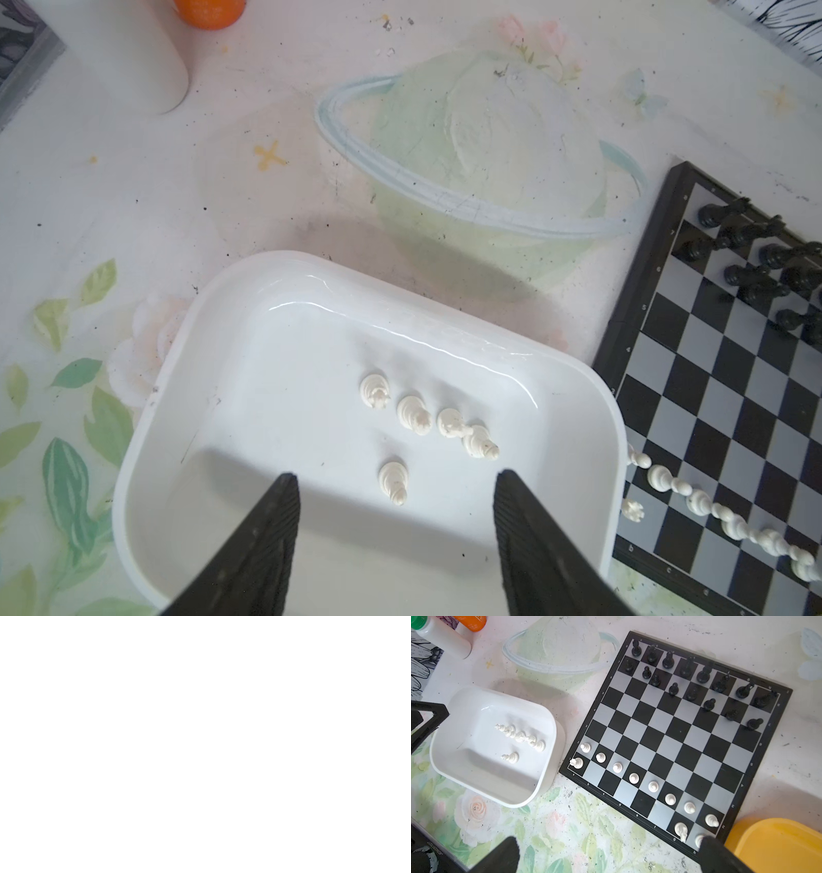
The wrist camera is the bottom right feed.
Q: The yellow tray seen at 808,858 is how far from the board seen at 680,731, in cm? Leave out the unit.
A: 23.7
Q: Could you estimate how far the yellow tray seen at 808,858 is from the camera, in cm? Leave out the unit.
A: 27.4
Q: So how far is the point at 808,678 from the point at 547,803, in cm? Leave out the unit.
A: 48.6
